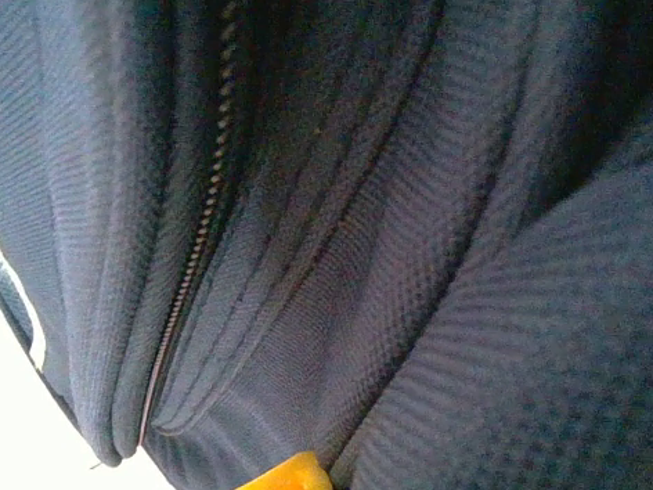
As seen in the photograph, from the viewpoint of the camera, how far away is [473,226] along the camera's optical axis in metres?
0.066

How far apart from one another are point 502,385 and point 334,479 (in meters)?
0.040

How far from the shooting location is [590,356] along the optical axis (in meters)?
0.048

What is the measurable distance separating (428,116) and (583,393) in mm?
39

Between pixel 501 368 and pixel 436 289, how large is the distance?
18 millimetres

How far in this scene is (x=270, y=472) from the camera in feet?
0.271

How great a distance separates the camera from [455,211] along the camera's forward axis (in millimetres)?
67

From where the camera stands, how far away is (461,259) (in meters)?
0.067

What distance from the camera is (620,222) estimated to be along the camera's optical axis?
5.1cm

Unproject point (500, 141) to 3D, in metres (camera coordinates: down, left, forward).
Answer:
(-0.012, -0.020, 0.063)

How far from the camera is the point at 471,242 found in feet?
0.217

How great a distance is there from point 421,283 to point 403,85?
0.026 meters

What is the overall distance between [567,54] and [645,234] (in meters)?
0.021

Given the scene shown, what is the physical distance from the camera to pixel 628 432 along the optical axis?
0.154 feet

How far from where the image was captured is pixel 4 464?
64.3cm

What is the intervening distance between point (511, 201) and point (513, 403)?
0.078ft

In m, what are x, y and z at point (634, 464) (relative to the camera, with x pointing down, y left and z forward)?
(0.020, -0.028, 0.047)

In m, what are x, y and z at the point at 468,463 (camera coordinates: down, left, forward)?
(0.021, -0.014, 0.052)
